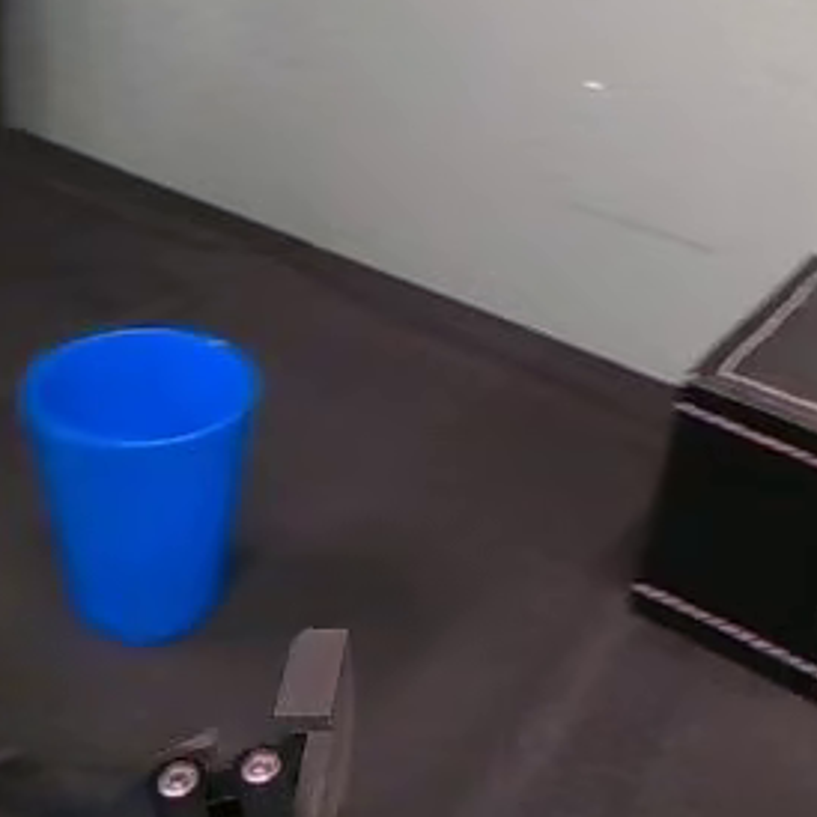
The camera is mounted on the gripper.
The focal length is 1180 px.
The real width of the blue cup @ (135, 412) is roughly 5 cm.
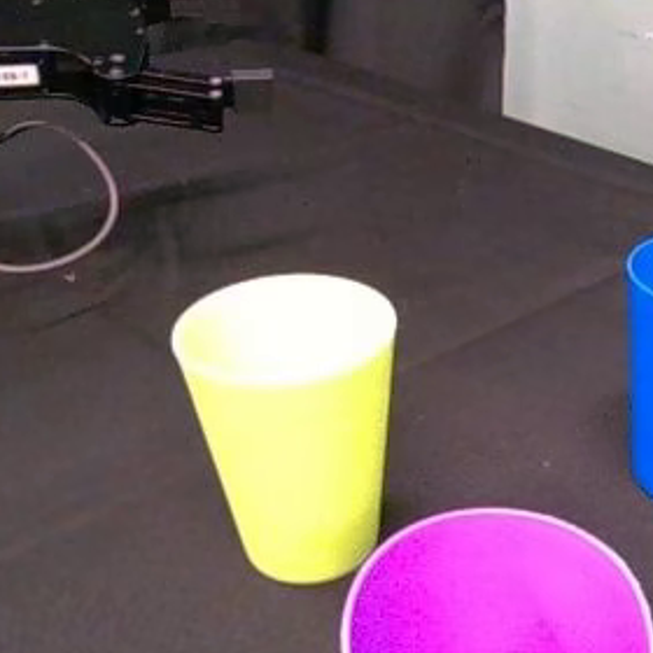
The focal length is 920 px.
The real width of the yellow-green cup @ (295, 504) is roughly 5 cm.
